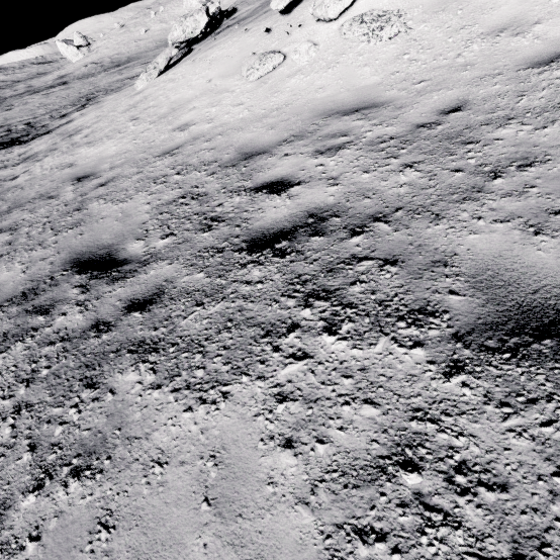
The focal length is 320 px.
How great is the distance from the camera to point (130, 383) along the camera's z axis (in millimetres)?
2432

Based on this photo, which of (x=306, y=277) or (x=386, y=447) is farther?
(x=306, y=277)

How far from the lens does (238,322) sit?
253 centimetres

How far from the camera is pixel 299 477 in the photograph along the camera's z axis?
1.66 metres

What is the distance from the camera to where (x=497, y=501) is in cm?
137

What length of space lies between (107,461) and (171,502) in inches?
21.9

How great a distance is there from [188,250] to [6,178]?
9560mm

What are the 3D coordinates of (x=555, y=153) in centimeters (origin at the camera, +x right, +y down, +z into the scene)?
(242, -111, 277)

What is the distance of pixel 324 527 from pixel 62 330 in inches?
118

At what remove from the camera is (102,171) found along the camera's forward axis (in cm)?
680

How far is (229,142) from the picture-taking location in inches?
213

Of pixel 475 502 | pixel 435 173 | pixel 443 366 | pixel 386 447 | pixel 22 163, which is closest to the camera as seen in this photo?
pixel 475 502

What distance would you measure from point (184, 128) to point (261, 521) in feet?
23.1

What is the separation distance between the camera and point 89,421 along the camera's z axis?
230cm

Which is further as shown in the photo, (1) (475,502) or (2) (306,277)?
(2) (306,277)

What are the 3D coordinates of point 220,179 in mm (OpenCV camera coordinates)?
(-817, -1405, 4555)

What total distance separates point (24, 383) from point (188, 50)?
43.8ft

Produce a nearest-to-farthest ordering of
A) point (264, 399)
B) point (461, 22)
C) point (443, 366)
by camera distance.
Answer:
point (443, 366) < point (264, 399) < point (461, 22)

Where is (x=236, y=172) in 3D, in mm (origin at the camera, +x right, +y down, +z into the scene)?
(-605, -1505, 4553)

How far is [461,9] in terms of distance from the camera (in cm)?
495

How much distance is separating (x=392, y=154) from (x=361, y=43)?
3285 mm

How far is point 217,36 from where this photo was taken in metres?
10.6

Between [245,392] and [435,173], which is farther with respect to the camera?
[435,173]
